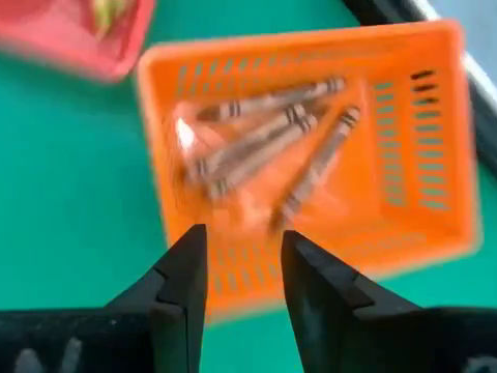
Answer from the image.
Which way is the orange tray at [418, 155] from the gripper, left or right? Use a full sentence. Horizontally, the orange tray at [418, 155] is offset from the gripper to the right.
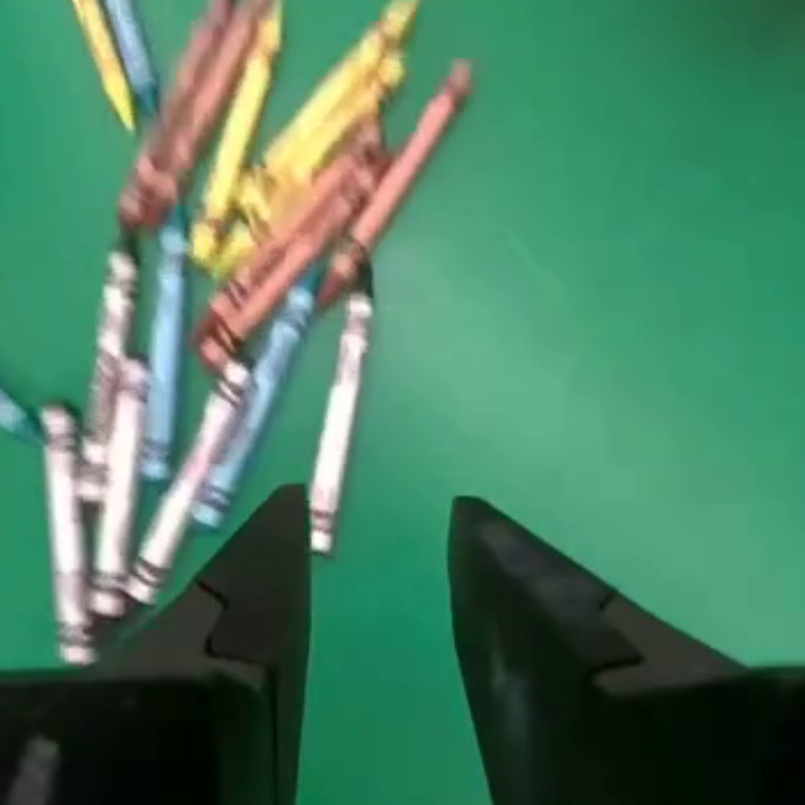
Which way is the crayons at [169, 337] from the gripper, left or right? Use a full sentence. Horizontally, the crayons at [169, 337] is offset from the gripper to the left.
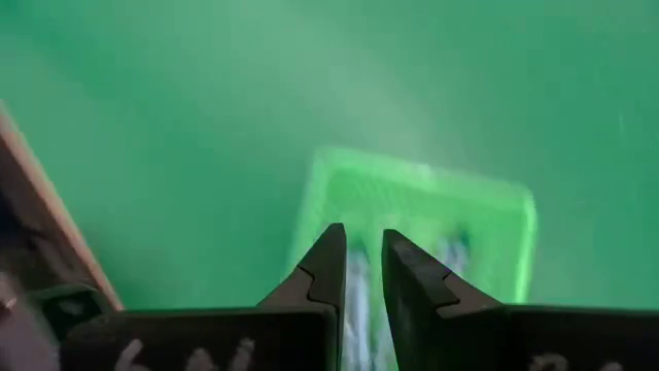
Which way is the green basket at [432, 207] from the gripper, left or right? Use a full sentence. Horizontally, the green basket at [432, 207] is offset from the gripper to the right.
